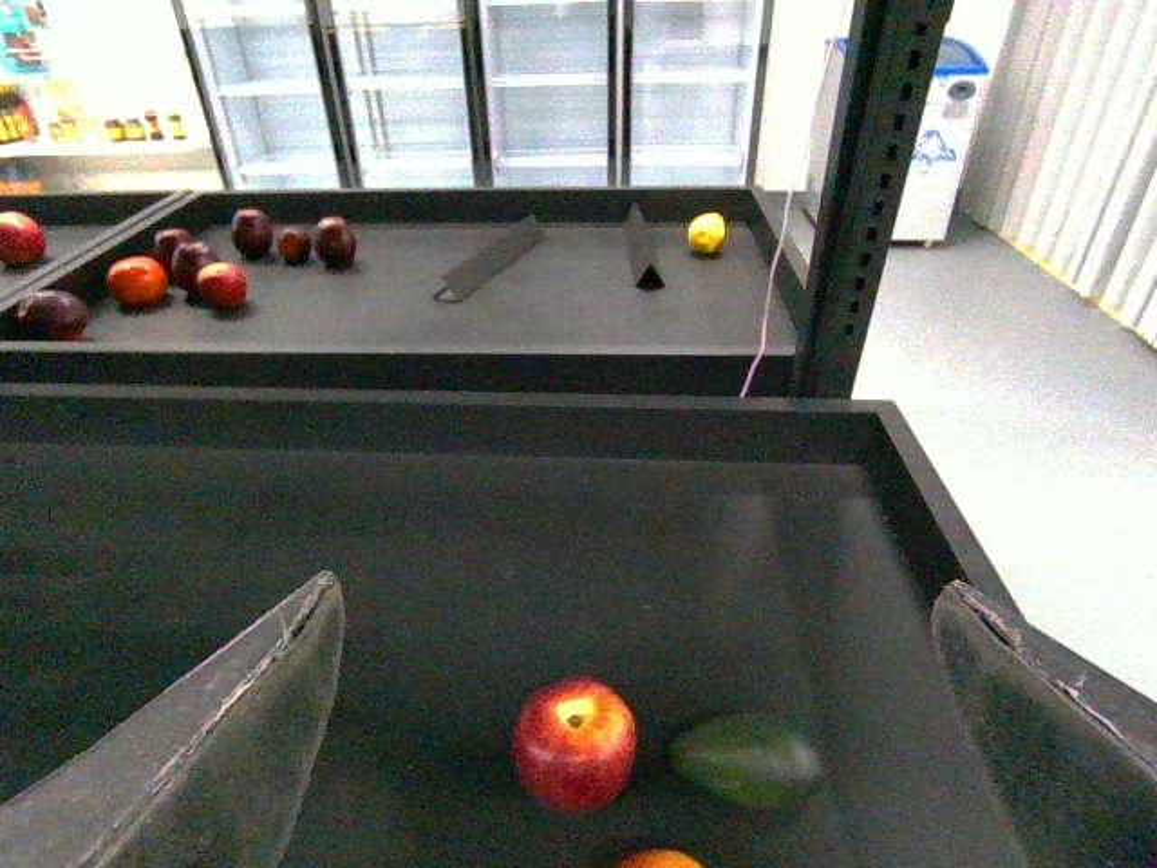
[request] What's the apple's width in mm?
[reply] 82mm.
